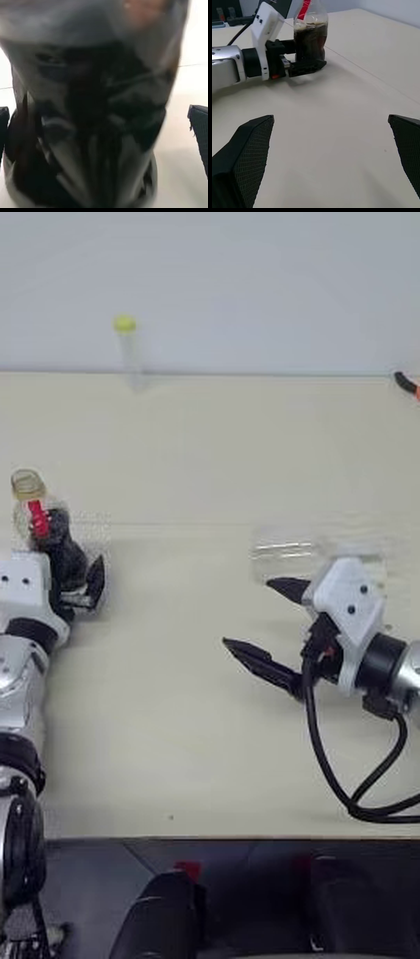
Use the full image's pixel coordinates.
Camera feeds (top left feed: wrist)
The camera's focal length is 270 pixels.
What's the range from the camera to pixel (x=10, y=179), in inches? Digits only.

3

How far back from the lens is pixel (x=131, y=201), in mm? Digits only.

84

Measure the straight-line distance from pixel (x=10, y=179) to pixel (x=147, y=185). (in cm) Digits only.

5

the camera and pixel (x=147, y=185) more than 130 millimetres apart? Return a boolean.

False

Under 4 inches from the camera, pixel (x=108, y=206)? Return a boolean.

True

